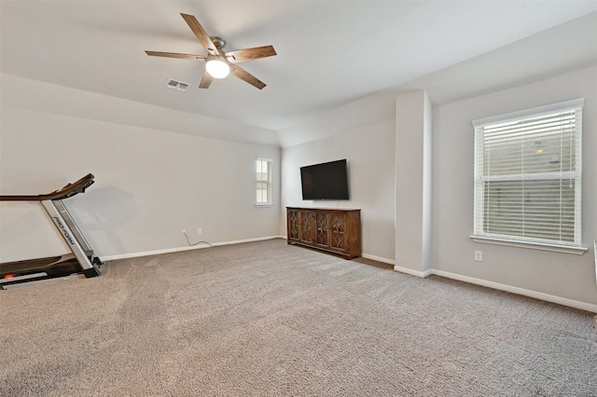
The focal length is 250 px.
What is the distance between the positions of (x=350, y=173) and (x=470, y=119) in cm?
209

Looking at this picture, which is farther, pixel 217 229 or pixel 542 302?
pixel 217 229

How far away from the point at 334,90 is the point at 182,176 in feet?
11.2

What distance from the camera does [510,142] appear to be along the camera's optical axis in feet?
9.66

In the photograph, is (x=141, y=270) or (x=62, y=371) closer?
(x=62, y=371)

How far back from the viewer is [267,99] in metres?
4.04

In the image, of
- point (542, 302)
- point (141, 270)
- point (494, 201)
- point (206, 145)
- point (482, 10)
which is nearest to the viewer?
point (482, 10)

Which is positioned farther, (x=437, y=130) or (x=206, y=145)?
(x=206, y=145)

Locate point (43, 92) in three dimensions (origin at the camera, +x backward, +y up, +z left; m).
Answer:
(-3.52, 1.51, 3.64)

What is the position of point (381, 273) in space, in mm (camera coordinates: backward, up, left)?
(-3562, -1084, -1205)

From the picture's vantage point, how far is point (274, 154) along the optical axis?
21.3 ft

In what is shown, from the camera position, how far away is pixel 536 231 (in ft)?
9.05

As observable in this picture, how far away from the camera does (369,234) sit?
448 centimetres

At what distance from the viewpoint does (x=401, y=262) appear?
3662 millimetres

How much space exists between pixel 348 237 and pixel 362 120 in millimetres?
2101

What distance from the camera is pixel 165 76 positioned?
130 inches

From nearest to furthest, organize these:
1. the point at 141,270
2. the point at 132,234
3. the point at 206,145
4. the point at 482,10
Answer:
the point at 482,10
the point at 141,270
the point at 132,234
the point at 206,145

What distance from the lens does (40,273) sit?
3.21 meters

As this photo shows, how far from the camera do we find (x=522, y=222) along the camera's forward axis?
9.40ft

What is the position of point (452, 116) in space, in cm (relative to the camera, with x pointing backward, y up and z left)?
(-338, 112, -212)

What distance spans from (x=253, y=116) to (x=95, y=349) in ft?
13.7

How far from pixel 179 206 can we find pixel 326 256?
10.2 ft

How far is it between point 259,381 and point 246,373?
12 cm
